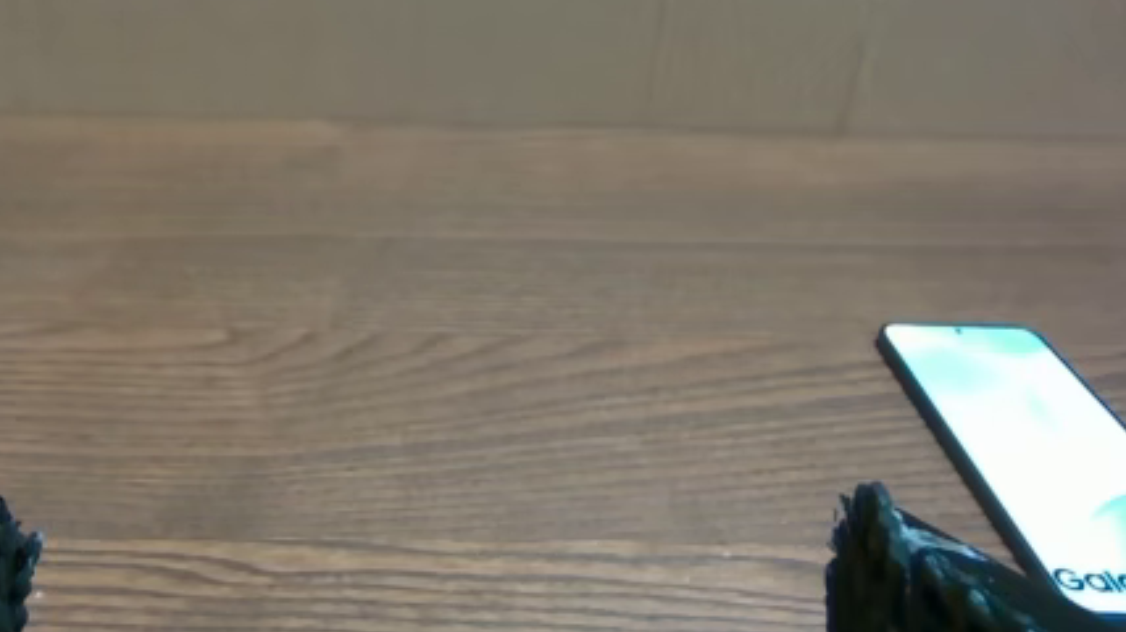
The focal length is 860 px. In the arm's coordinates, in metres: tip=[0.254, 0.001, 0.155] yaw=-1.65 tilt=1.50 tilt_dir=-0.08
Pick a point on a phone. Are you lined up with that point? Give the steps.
Phone: pixel (1106, 527)
Where the gripper would land if lowered vertically: below the picture
Offset right in the picture ≈ 0.247 m
Offset up in the picture ≈ 0.145 m
Picture right, in the arm's axes = (cos(yaw), sin(yaw)) = (cos(-1.65), sin(-1.65)) = (-0.079, -0.997)
Picture up, in the arm's axes = (-sin(yaw), cos(yaw)) = (0.997, -0.079)
Move = offset right × picture right + offset up × picture up = 0.247 × (-0.079, -0.997) + 0.145 × (0.997, -0.079) = (0.125, -0.258) m
Target = tip + move = (0.254, 0.001) + (0.125, -0.258) = (0.379, -0.257) m
Distance to move = √(0.125² + (-0.258)²) = 0.287 m
Lined up (within 0.02 m)? 0.287 ≥ 0.02, so no
